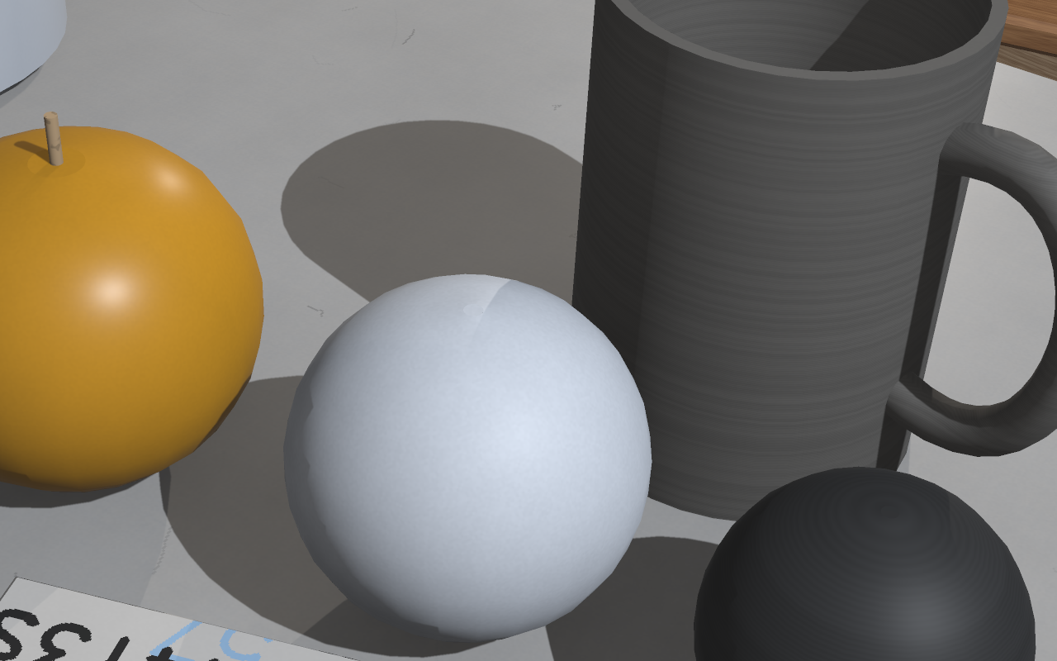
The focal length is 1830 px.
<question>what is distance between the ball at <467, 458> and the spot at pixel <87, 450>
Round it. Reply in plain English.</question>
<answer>The Euclidean distance from the ball at <467, 458> to the spot at pixel <87, 450> measures 8 cm.</answer>
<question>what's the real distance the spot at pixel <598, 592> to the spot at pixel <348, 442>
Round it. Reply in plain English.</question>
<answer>The distance of the spot at pixel <598, 592> from the spot at pixel <348, 442> is about 7 cm.</answer>
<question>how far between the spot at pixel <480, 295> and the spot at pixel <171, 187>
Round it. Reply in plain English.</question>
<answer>Measured in 3D, the distance from the spot at pixel <480, 295> to the spot at pixel <171, 187> is 7 cm.</answer>
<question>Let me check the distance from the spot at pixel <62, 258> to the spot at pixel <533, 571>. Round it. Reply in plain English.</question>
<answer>The 3D distance between the spot at pixel <62, 258> and the spot at pixel <533, 571> comes to 10 cm.</answer>
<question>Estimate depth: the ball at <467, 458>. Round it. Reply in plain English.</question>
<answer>The distance from the camera to the ball at <467, 458> is 30 cm.</answer>
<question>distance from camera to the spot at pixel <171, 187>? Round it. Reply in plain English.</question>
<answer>The camera sees the spot at pixel <171, 187> at a depth of 35 cm.</answer>
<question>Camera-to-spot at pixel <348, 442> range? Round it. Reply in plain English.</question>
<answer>The picture puts the spot at pixel <348, 442> at a depth of 31 cm.</answer>
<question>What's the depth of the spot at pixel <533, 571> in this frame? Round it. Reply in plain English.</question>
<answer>The spot at pixel <533, 571> sits 31 cm from the camera.</answer>
